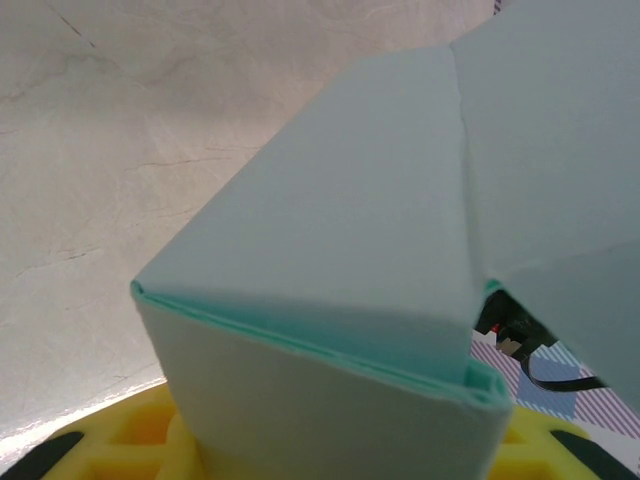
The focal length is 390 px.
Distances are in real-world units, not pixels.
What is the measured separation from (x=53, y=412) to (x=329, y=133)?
221 mm

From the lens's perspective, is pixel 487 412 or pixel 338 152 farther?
pixel 338 152

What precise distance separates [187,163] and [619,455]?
75.2 cm

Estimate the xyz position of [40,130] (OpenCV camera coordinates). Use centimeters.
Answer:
(-13.3, -5.4, 18.8)

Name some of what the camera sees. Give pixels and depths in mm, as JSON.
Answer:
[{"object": "box wall", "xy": [330, 229], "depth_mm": 63}]

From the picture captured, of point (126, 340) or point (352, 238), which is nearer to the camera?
point (352, 238)

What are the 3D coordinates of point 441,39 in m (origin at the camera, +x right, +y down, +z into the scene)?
(0.159, -0.252, 0.486)

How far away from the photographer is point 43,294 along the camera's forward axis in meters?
0.198

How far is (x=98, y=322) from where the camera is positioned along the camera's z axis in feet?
0.719

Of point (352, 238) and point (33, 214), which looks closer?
point (352, 238)

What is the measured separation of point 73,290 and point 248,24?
0.205 meters

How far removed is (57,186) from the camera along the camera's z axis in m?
0.197

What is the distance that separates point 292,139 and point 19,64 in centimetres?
17.4

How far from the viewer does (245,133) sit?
0.280 meters

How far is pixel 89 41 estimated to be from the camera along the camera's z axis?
199mm

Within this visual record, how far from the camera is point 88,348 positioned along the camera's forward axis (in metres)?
0.217

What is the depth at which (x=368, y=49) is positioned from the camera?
1.236ft

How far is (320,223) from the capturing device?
64 mm
